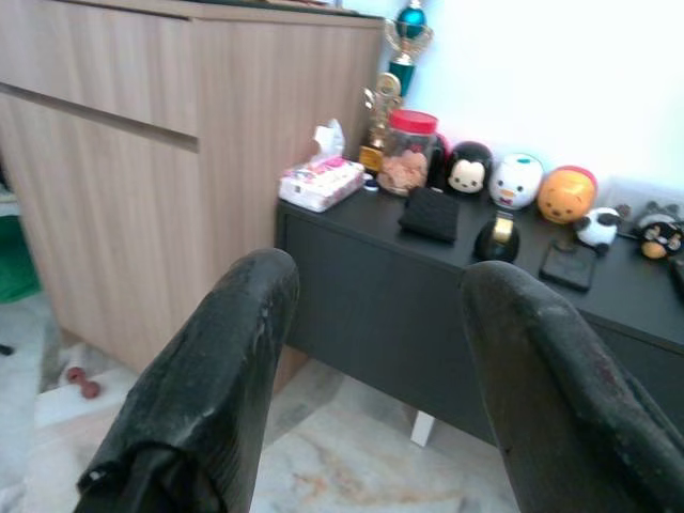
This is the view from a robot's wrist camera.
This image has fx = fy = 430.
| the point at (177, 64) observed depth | 21.4 in. |
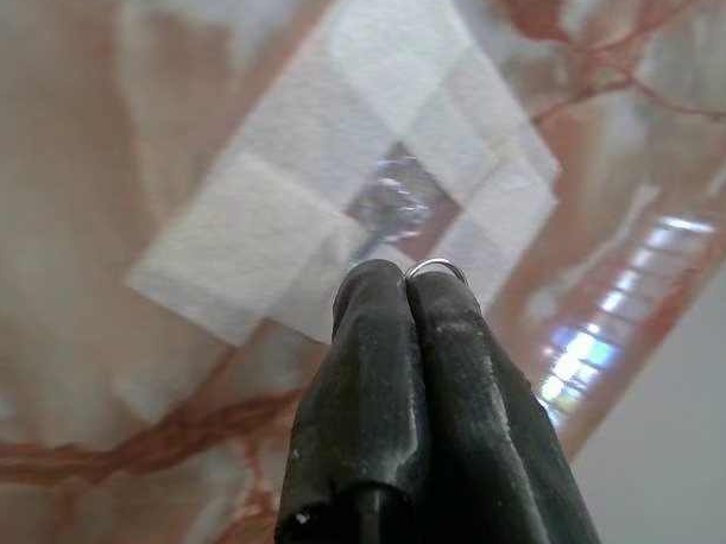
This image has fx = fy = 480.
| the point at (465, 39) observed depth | 4.8 in. |
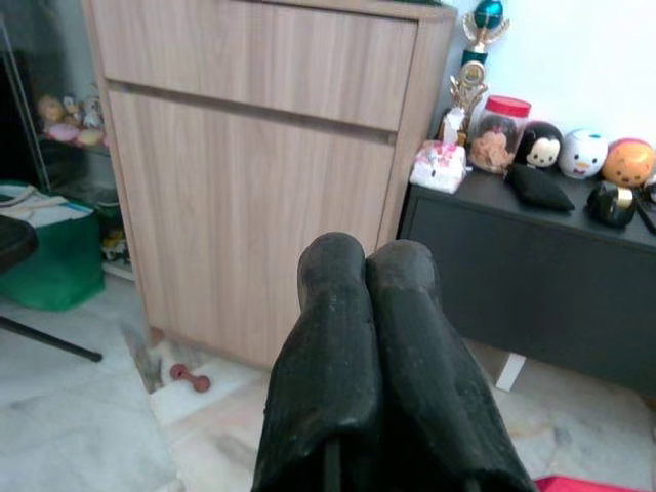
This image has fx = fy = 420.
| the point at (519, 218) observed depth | 29.9 in. |
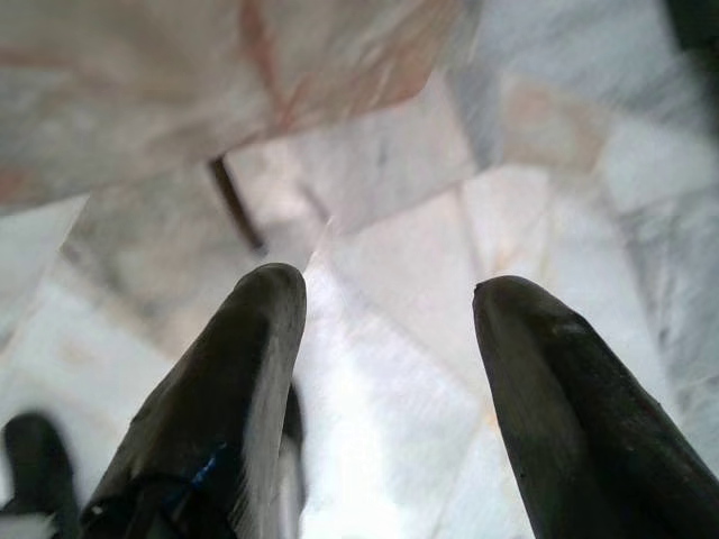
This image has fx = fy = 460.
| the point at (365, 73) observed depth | 15.5 in. |
